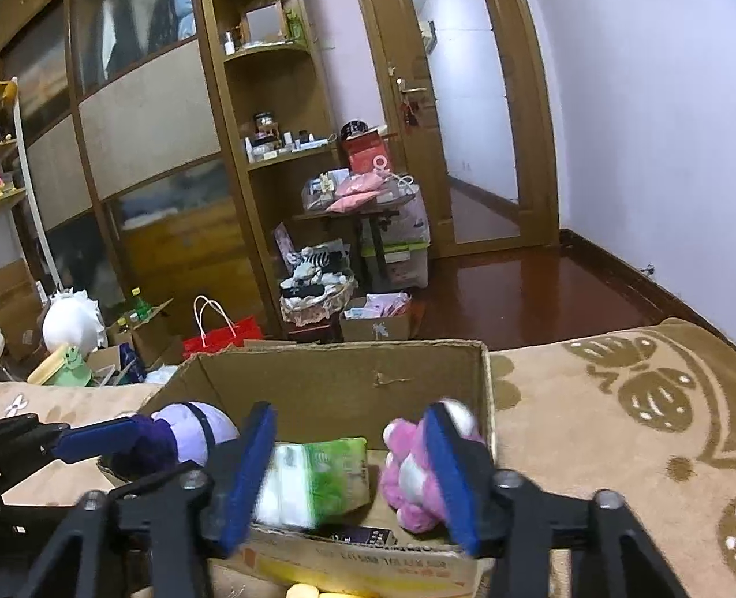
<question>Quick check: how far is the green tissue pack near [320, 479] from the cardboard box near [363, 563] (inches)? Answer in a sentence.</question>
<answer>The straight-line distance between the green tissue pack near [320, 479] and the cardboard box near [363, 563] is 3.6 in.</answer>
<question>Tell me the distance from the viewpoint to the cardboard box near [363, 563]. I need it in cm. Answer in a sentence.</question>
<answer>The z-distance from the camera to the cardboard box near [363, 563] is 12.1 cm.</answer>
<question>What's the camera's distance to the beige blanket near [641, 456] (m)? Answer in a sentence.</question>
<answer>The camera is separated from the beige blanket near [641, 456] by 0.202 m.</answer>
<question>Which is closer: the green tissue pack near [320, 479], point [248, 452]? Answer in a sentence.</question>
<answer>Measured from the camera, the closer of the green tissue pack near [320, 479] and point [248, 452] is point [248, 452].</answer>
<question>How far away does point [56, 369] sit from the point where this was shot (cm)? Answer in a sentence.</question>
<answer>Point [56, 369] has a depth from the camera of 65.1 cm.</answer>
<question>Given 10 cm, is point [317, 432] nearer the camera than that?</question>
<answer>no</answer>
